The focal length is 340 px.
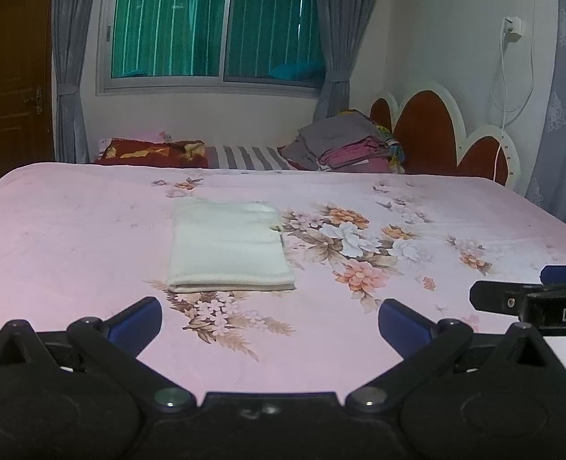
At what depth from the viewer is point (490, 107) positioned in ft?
4.22

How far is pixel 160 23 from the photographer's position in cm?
180.6

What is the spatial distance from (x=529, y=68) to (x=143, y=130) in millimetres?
2257

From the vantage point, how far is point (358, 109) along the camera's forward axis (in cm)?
228.6

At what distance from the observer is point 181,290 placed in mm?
427

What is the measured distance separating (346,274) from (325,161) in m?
1.34

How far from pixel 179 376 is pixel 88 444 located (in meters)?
0.30

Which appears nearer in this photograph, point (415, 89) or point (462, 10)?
point (462, 10)

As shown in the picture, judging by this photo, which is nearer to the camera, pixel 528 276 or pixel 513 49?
pixel 528 276

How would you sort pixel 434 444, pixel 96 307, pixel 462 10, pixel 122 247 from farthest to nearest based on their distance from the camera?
pixel 462 10 > pixel 122 247 > pixel 96 307 > pixel 434 444

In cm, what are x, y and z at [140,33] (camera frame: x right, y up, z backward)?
(-94.9, 131.5, -179.8)

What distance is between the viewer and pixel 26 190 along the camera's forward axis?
2.030 ft

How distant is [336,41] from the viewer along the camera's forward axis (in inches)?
78.55

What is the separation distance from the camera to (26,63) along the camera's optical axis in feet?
5.02

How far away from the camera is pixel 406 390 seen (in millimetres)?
62

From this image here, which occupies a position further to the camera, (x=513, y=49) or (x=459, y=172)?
(x=459, y=172)

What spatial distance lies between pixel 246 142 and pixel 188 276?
6.382ft

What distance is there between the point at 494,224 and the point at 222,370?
786mm

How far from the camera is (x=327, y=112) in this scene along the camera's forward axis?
2219 millimetres

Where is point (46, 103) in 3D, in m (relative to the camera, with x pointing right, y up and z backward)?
(-1.590, 0.842, -1.704)

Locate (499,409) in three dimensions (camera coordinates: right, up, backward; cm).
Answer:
(4.3, -3.6, -4.9)

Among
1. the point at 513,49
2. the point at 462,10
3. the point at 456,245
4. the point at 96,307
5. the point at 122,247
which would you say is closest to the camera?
the point at 96,307

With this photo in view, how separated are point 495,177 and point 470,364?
58.16 inches
